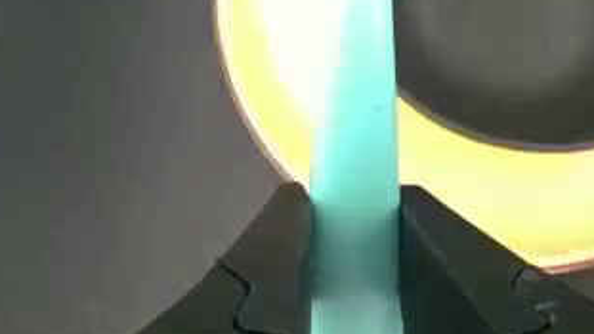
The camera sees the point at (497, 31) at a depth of 27.6 centimetres.
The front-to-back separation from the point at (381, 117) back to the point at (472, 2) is 18.1 centimetres.
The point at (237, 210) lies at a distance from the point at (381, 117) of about 22.1 centimetres.
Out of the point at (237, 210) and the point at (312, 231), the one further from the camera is the point at (237, 210).
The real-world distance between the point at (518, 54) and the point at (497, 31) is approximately 1.4 centimetres.
